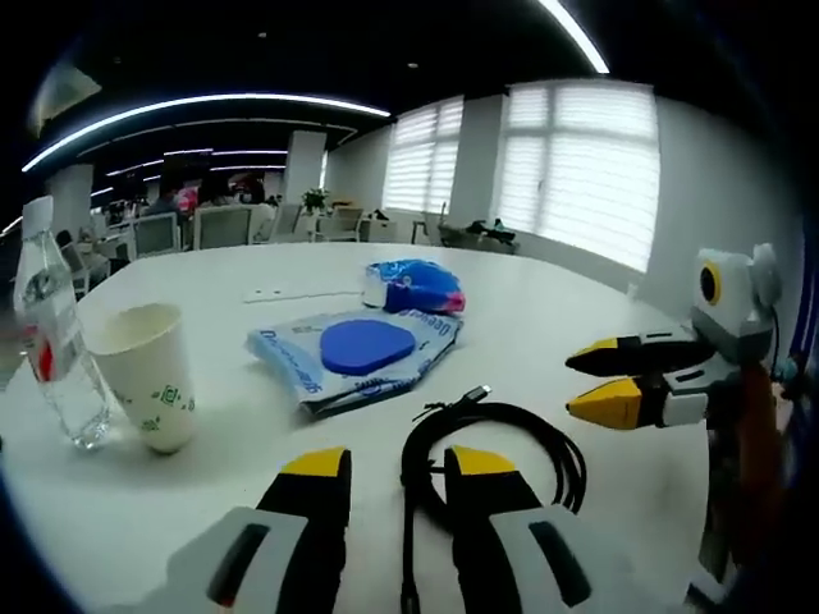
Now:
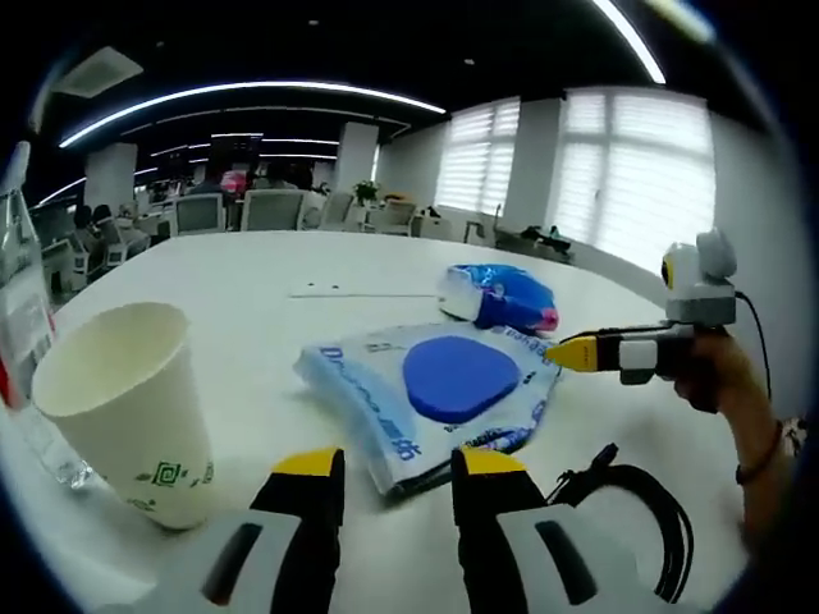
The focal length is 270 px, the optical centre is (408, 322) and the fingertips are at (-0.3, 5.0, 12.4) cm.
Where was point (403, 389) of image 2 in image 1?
[318, 354]
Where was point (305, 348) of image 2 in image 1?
[250, 332]
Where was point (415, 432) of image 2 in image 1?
[321, 379]
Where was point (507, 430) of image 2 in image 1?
[394, 379]
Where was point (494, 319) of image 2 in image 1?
[401, 304]
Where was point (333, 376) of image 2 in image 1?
[268, 348]
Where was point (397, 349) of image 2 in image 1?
[316, 330]
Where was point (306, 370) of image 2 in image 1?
[251, 346]
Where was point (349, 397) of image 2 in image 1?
[278, 359]
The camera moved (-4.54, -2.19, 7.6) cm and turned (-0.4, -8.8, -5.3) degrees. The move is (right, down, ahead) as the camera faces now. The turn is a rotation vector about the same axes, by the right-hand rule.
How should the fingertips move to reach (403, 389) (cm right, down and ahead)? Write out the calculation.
Same point in image 1: (318, 354)
Lens distortion: too large to triangulate
Depth by eye ~ 17.5 cm
Right of the camera = (x - centre x) * depth / focal length = (403 - 408) * 17.5 / 270 = -0.3 cm
Down from the camera = (y - centre y) * depth / focal length = (389 - 322) * 17.5 / 270 = 4.3 cm
Offset = (right, down, depth) - fingertips = (-0.3, 4.3, 17.5) - (-0.3, 5.0, 12.4) = (0.0, -0.7, 5.1) cm
Between the fingers? no
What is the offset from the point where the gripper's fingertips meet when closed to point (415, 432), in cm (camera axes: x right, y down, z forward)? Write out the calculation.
Same point in image 1: (321, 379)
Lens distortion: small
With the camera's turn undone = (321, 379) rotated by (0.4, 8.8, 5.3) degrees = (360, 369)
Shift in y = 369 - 432 = -63 px
Pixels from centre = 369 - 322 = 47 px
Depth = (focal length * move down - pixels from centre * move ahead) / shift = (270 * (-2.19) - 47 * 7.6) / (-63) = (-591.3 - 357.2) / (-63) = -948.5 / (-63) = 15.1 cm
Right of the camera ~ 0.4 cm
Down from the camera ~ 6.5 cm
Offset = (right, down, depth) - fingertips = (0.4, 6.5, 15.1) - (-0.3, 5.0, 12.4) = (0.7, 1.5, 2.7) cm
Between the fingers? no
